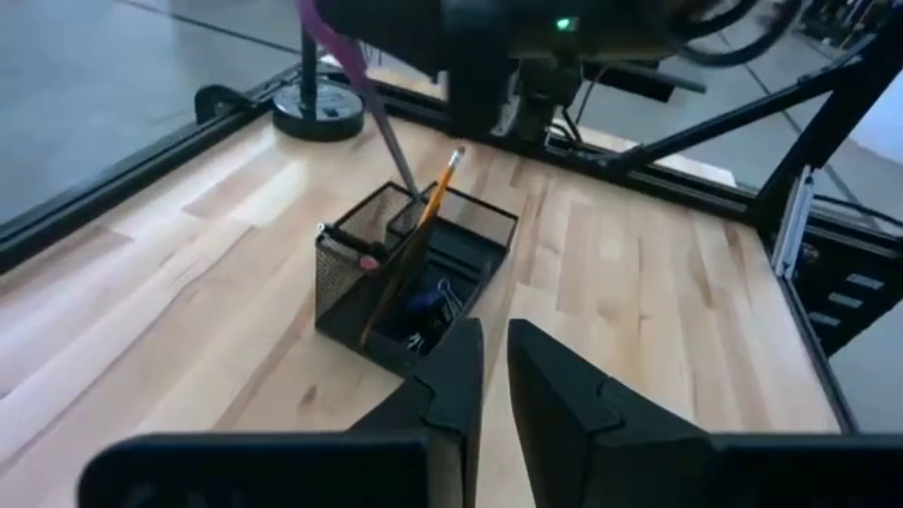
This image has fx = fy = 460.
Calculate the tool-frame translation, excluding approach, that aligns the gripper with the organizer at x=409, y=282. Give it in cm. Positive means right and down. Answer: -5.4, 11.1
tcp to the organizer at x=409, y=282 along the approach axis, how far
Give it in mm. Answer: 295
